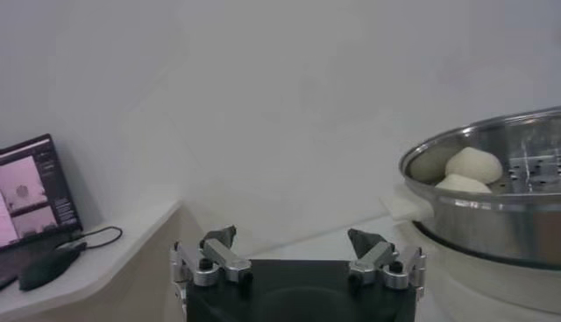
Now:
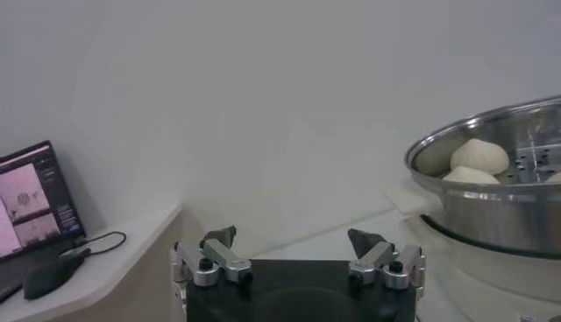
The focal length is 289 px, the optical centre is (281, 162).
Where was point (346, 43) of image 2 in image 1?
[347, 48]
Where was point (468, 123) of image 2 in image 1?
[463, 132]
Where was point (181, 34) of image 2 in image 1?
[184, 33]
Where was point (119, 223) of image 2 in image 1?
[116, 218]
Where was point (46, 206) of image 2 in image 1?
[45, 198]
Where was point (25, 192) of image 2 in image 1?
[24, 185]
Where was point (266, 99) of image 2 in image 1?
[266, 100]
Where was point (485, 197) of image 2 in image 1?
[475, 205]
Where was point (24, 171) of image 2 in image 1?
[23, 163]
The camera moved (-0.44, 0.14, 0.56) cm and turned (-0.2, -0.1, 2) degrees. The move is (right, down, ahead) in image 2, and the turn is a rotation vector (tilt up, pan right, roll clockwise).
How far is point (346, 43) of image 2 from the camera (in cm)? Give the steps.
In image 1: (347, 48)
Lens distortion: small
Without the rotation = (347, 48) rotated by (0.2, 0.1, -2) degrees = (344, 45)
Disparity in x = 344 - 346 = -2 px, too small to triangulate
Depth by eye ≈ 64.1 cm
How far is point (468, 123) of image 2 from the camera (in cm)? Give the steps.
In image 1: (463, 132)
Lens distortion: small
Without the rotation = (463, 132) rotated by (0.2, 0.1, -2) degrees = (463, 125)
Disparity in x = 463 - 468 = -5 px, too small to triangulate
Depth by eye ≈ 45.6 cm
